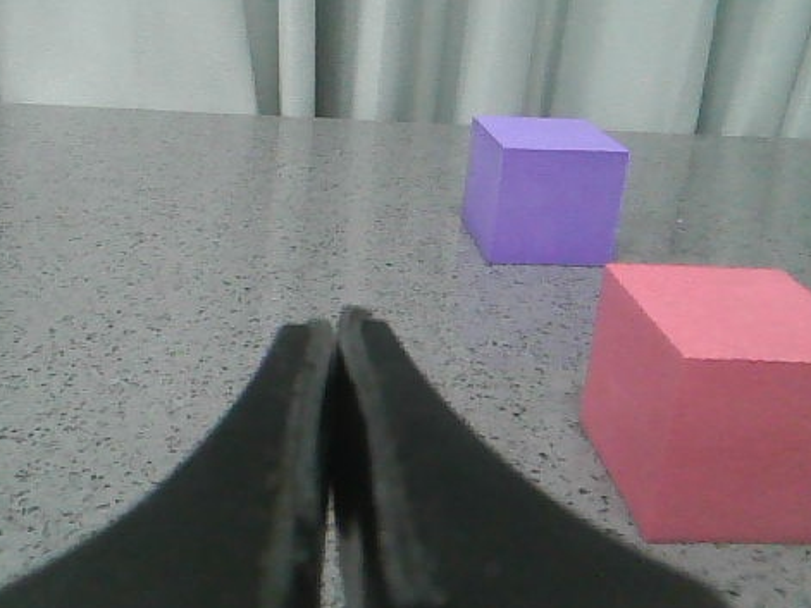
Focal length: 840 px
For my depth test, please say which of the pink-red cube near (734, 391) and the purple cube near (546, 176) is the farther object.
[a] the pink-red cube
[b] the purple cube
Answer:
[b] the purple cube
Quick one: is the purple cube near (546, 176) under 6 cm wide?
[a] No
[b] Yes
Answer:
[a] No
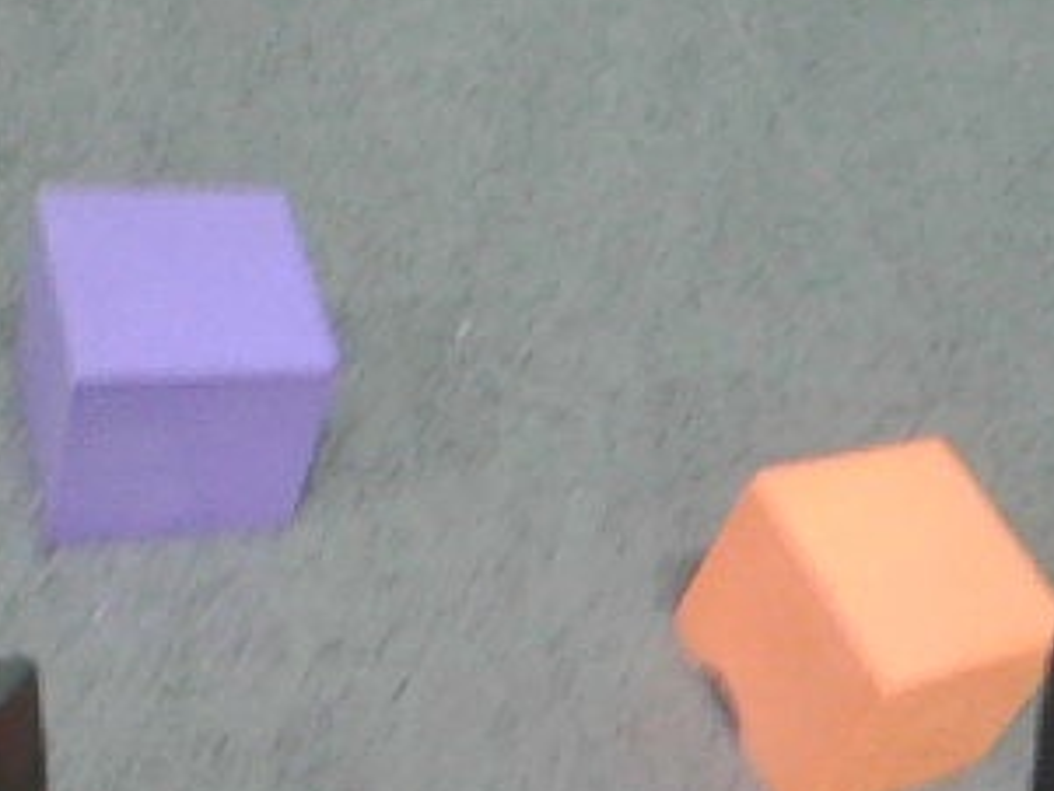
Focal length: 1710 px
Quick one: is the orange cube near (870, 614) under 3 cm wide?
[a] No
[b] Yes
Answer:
[a] No
